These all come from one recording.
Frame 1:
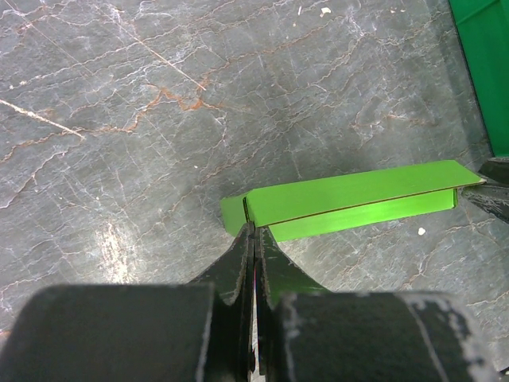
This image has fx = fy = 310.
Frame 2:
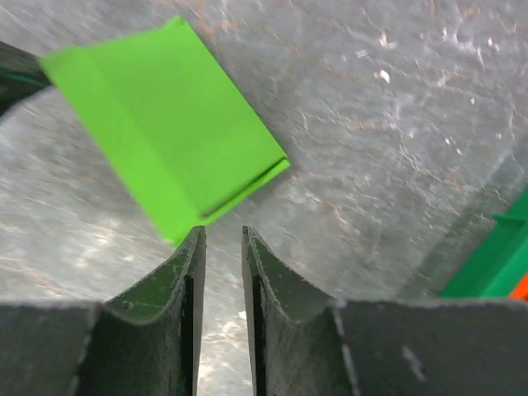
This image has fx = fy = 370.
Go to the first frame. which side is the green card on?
right
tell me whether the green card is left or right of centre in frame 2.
left
